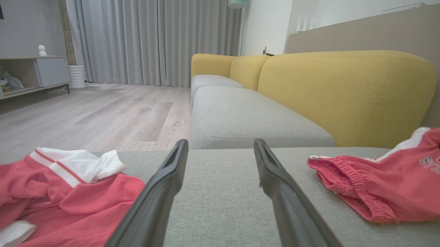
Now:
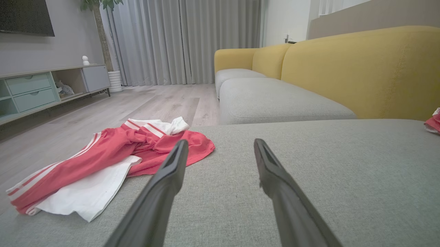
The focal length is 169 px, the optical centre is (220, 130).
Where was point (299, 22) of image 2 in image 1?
[278, 35]
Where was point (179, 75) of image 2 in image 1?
[153, 75]
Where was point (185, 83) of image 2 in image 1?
[159, 84]
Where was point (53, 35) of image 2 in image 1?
[2, 17]
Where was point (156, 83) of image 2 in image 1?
[126, 82]
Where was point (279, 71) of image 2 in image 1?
[256, 83]
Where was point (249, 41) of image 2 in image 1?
[228, 48]
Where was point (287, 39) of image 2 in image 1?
[265, 50]
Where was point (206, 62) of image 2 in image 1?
[182, 64]
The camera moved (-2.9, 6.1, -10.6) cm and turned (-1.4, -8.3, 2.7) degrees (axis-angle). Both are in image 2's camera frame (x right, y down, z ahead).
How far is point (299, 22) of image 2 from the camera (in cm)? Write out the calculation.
Same point in image 1: (278, 35)
Lens distortion: small
Without the rotation = (278, 35) rotated by (1.4, 8.3, -2.7) degrees = (303, 20)
Parallax in x = 303 - 299 = 4 px, too small to triangulate
Depth by eye: about 182.6 cm
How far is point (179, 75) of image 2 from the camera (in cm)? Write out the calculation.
Same point in image 1: (153, 75)
Lens distortion: small
Without the rotation = (153, 75) rotated by (1.4, 8.3, -2.7) degrees = (177, 76)
Parallax in x = 177 - 179 = -2 px, too small to triangulate
Depth by eye: about 359.8 cm
